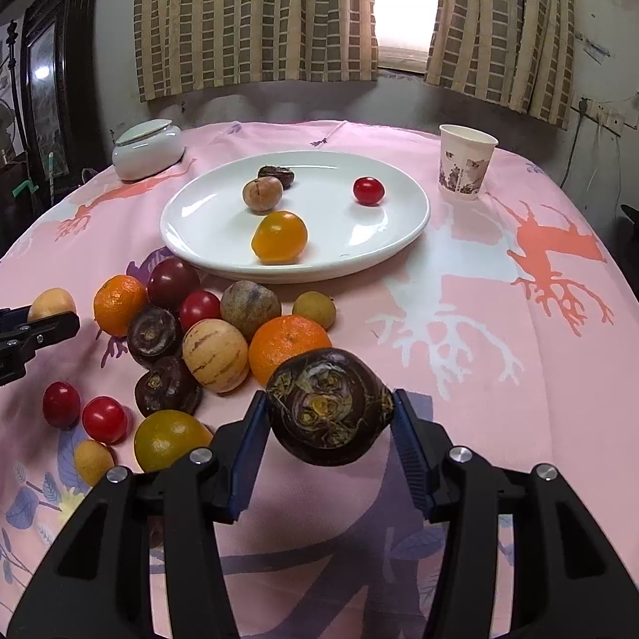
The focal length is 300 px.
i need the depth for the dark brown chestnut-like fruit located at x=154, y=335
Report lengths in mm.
167 millimetres
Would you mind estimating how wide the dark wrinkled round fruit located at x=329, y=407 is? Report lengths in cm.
4.5 centimetres
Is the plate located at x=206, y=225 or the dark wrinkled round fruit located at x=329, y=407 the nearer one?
the dark wrinkled round fruit
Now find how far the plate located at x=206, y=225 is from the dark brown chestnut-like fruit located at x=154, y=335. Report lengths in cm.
14.8 centimetres
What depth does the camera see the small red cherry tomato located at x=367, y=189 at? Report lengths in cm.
28.4 centimetres
